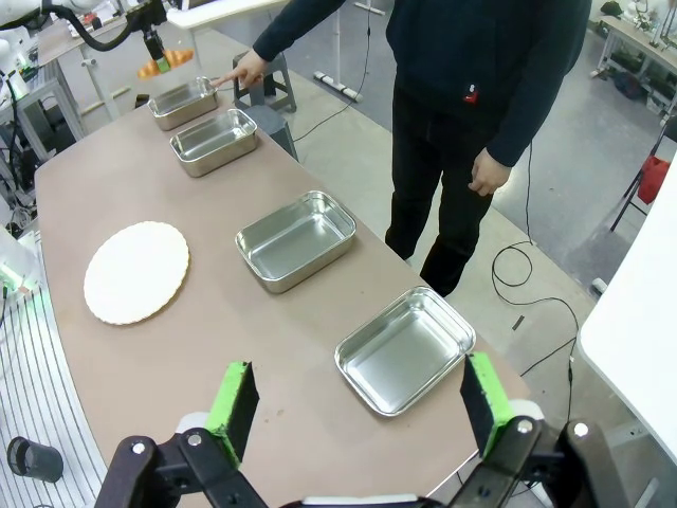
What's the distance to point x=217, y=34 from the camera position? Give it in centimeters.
333.4 centimeters.
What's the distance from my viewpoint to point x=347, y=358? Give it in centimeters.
53.9 centimeters.
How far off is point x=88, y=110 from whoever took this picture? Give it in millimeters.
2539 millimeters.
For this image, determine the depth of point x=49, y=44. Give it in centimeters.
161.8 centimeters.
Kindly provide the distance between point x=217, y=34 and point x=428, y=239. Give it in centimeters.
318.6 centimeters.
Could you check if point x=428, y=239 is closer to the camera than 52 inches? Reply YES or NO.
NO.
